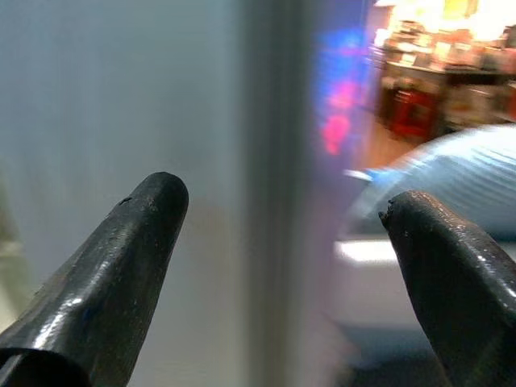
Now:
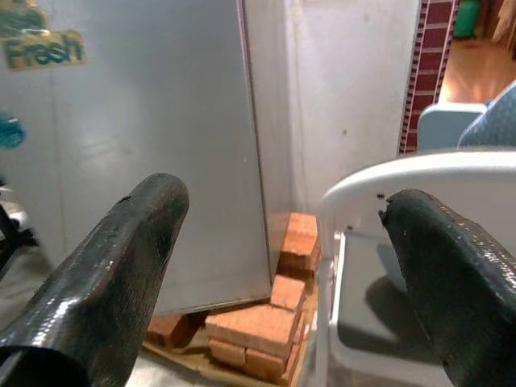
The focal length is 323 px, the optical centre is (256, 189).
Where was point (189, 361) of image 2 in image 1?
out of view
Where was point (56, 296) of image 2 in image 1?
on the gripper
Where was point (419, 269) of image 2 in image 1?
on the gripper
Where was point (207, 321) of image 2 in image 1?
out of view
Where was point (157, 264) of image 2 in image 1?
on the gripper
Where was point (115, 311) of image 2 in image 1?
on the gripper
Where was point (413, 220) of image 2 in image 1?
on the gripper
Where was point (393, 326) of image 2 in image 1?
out of view
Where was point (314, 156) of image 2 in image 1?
hidden
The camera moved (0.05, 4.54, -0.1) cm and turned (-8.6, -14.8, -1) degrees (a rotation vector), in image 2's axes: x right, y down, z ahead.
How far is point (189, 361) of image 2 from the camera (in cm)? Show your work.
Match in image 1: out of view, so can't triangulate
Depth: about 88.7 cm
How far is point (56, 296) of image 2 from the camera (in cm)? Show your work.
Match in image 1: it moves with the camera, so can't triangulate
Depth: about 5.5 cm
